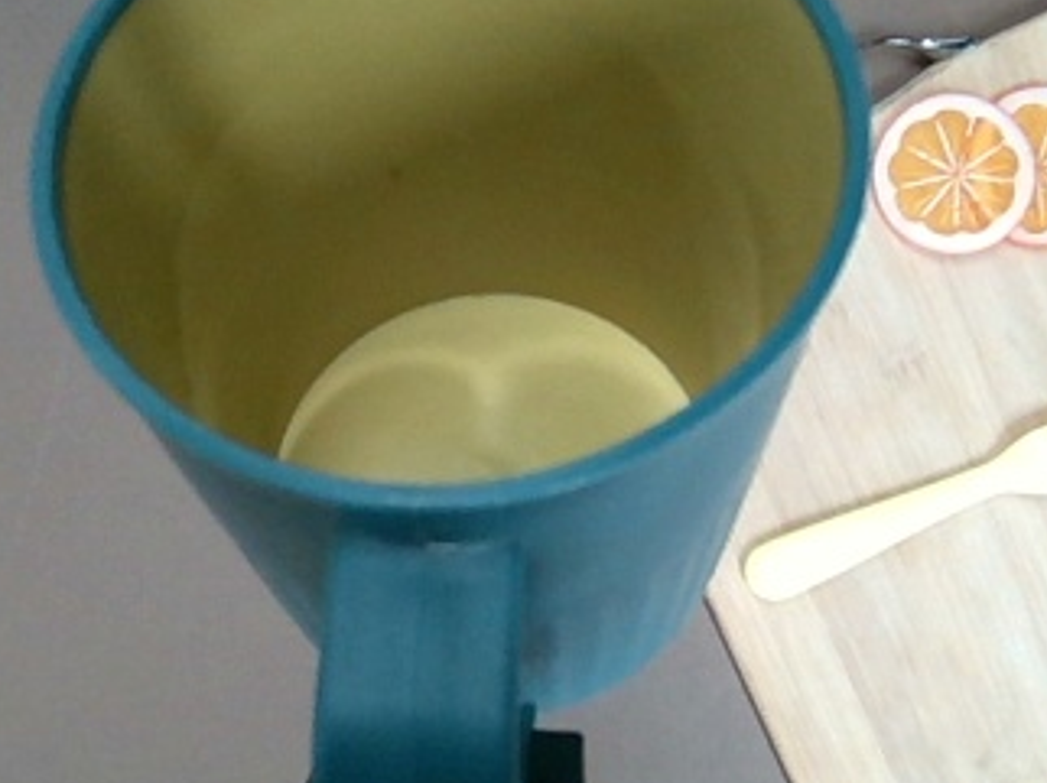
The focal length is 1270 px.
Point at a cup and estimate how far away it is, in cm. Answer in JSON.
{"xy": [450, 154], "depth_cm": 18.2}
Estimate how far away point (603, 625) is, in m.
0.14
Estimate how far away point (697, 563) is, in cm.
15.2
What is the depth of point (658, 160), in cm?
17.4
